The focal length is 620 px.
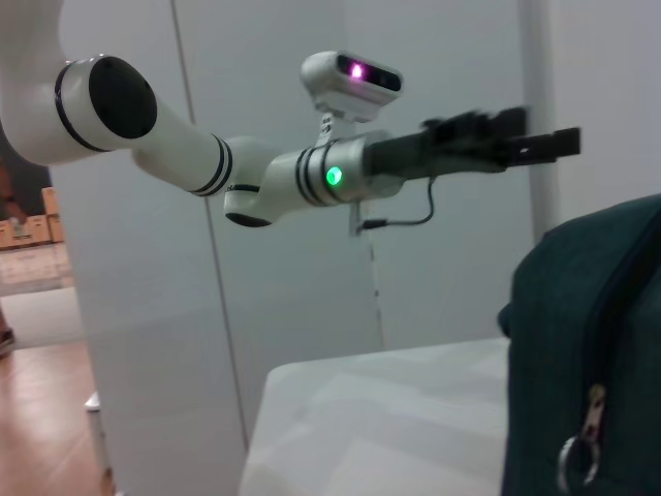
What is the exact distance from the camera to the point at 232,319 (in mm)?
1617

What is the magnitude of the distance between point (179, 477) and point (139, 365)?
13.43 inches

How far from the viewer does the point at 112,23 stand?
56.57 inches

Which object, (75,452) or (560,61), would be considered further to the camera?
(75,452)

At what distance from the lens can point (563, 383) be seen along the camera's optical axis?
0.276 meters

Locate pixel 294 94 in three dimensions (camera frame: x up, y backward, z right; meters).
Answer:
(0.363, -1.462, -0.099)

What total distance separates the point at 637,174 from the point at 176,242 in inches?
41.60

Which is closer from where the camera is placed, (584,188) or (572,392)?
(572,392)

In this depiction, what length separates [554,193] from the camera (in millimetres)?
1340

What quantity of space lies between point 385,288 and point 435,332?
16.5 cm

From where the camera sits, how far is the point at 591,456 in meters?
0.271

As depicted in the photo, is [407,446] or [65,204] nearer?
[407,446]

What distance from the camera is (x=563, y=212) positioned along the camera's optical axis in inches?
51.12

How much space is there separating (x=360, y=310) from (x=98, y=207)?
70.1 centimetres

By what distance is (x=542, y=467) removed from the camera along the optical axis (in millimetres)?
292

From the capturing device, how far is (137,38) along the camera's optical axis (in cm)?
144.5

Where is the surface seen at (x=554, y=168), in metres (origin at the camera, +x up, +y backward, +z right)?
(0.171, -1.319, 0.454)

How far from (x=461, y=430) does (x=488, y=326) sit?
40.11 inches

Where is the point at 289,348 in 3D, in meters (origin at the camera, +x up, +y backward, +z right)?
(-0.258, -1.637, -0.125)

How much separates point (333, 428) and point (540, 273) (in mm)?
339

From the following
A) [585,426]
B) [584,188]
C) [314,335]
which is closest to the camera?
[585,426]

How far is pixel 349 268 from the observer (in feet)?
5.176

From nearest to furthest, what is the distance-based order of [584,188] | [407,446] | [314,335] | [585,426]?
[585,426], [407,446], [584,188], [314,335]
